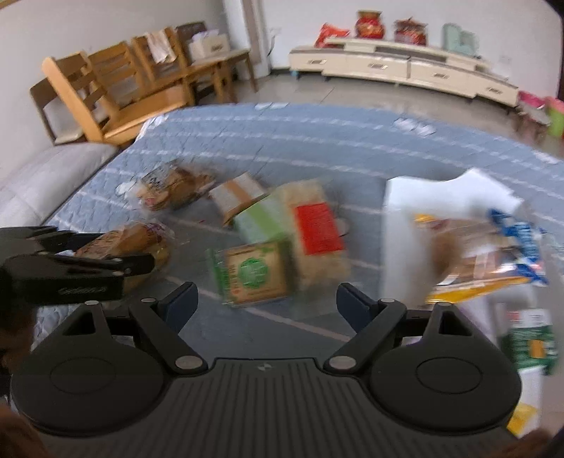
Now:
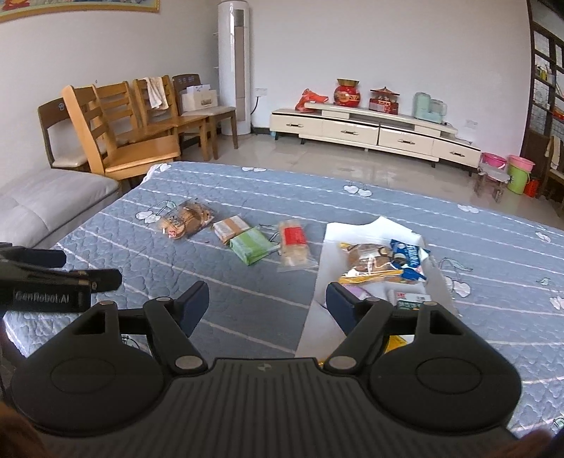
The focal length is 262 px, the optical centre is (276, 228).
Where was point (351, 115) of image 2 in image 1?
[376, 48]
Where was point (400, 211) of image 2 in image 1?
[476, 156]
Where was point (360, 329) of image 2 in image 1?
on the gripper
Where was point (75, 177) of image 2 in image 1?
[71, 151]
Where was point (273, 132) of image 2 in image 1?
[294, 72]
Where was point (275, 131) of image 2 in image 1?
[296, 71]
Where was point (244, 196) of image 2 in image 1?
[257, 142]
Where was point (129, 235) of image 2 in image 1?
[103, 219]
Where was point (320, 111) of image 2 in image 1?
[342, 46]
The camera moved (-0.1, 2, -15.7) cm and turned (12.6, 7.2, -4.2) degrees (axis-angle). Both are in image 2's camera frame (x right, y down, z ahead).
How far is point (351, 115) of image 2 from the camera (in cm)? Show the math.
Match in image 1: (376, 48)
Lens distortion: too large to triangulate
Depth by eye ≈ 237.5 cm
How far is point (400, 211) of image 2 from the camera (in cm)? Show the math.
Match in image 1: (476, 156)
Lens distortion: too large to triangulate
Depth by eye ≈ 48.1 cm
